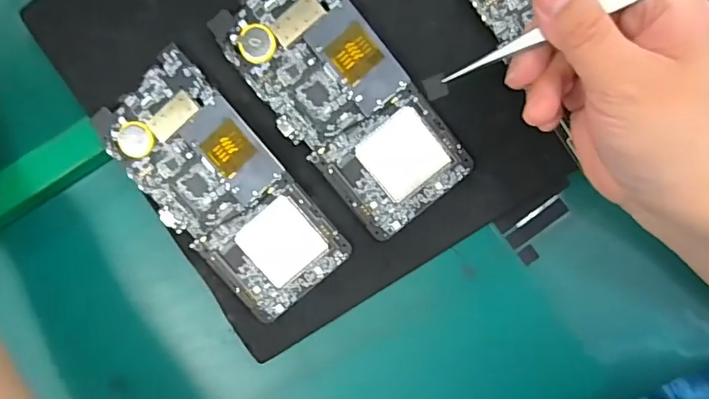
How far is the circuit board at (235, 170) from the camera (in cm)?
29.8
